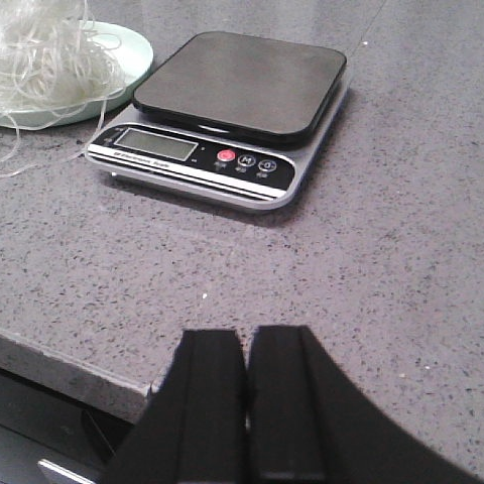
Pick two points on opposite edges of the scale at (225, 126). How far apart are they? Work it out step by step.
Physical size: about 14.3 cm
Edges: (135, 91), (323, 139)
Size in the image = sqrt((323 - 135)^2 + (139 - 91)^2) = 194 px
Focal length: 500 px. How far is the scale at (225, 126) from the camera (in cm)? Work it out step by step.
Distance from the camera = focal length * physical size / size in the image = 500 * 14.3 / 194 = 36.9 cm
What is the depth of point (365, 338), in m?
0.253
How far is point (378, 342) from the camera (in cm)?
25.2
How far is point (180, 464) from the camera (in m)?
0.069
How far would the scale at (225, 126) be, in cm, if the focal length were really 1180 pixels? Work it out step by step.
Distance from the camera = focal length * physical size / size in the image = 1180 * 14.3 / 194 = 87.0 cm
